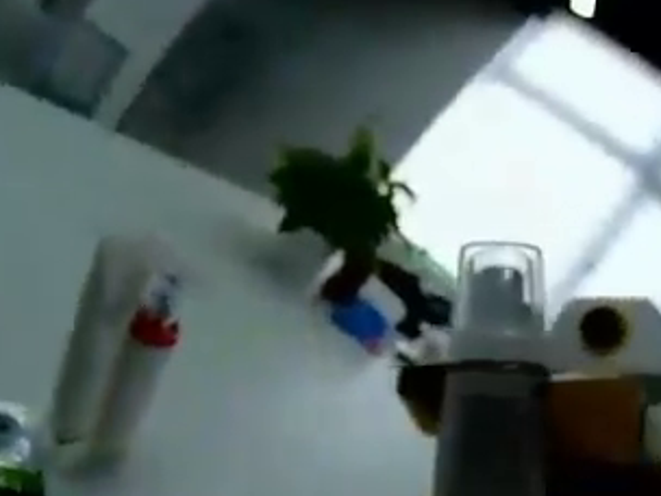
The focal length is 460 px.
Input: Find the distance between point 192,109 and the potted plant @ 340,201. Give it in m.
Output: roughly 2.397 metres
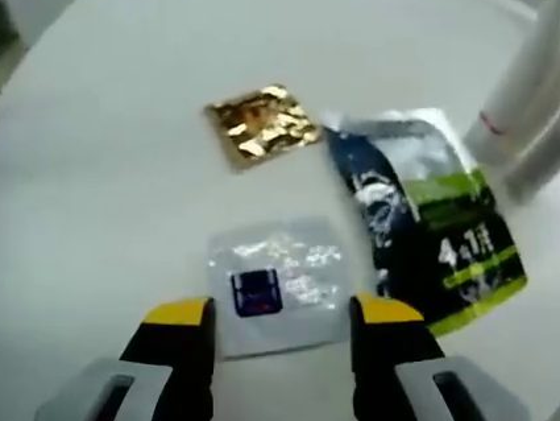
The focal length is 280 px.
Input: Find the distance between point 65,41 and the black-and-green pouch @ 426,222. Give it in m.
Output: roughly 0.463 metres
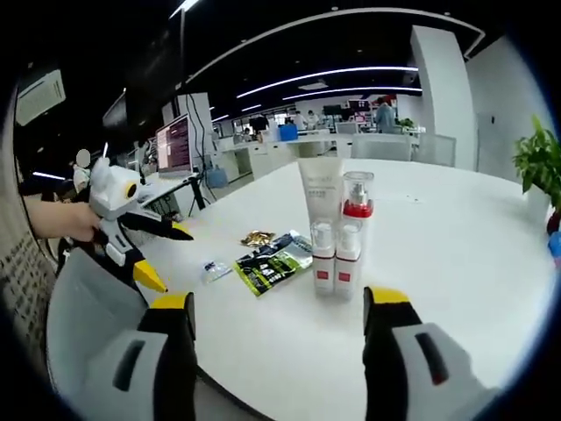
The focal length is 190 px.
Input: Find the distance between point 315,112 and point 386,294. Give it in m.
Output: roughly 5.823 metres
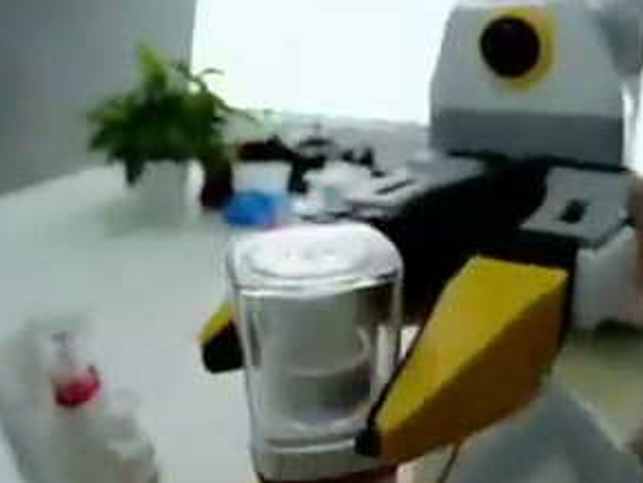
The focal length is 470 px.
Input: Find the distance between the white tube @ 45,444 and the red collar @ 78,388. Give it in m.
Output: roughly 0.046 metres
